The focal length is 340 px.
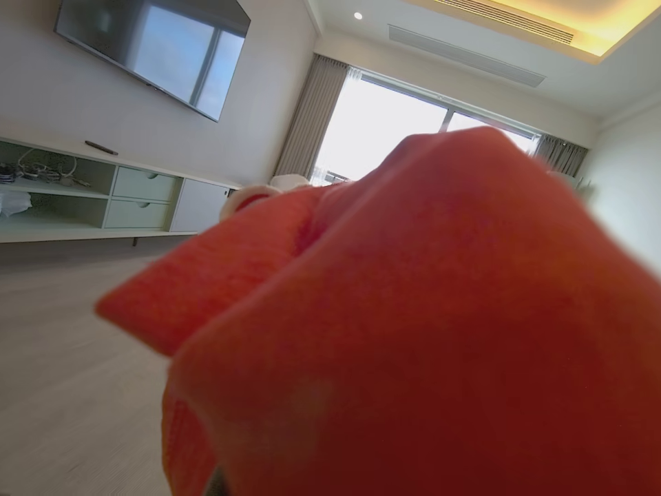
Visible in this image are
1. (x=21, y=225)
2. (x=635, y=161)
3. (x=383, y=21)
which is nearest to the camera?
(x=21, y=225)

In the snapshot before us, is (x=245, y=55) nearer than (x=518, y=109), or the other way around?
(x=245, y=55)

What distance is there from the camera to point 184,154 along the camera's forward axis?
2155 millimetres

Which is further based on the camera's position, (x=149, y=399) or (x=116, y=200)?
(x=116, y=200)

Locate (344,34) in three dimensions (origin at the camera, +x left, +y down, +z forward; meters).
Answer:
(-0.142, -2.097, 3.325)

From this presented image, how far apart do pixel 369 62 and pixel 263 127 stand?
126.9 centimetres

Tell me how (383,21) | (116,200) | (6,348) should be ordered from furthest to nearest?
(383,21)
(116,200)
(6,348)

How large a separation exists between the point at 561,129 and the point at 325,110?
2.15 m

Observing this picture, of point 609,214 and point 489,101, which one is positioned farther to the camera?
point 489,101

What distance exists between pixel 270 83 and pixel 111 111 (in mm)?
1526

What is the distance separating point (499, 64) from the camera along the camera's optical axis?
9.218ft

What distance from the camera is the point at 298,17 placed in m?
2.86

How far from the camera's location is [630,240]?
2078 mm

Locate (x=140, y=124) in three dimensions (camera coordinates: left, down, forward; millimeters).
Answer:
(996, -650, 1773)

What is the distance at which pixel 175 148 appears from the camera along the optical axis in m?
2.07

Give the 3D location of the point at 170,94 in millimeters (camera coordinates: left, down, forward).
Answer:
(853, -822, 1802)

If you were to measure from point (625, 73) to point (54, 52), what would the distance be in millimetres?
3329

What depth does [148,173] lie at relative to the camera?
60.18 inches

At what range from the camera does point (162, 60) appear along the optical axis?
1.67m

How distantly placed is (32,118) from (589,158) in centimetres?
381.5

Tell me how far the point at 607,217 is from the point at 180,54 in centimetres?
295.0

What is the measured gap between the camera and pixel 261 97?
2.75 metres

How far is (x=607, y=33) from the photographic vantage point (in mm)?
2109
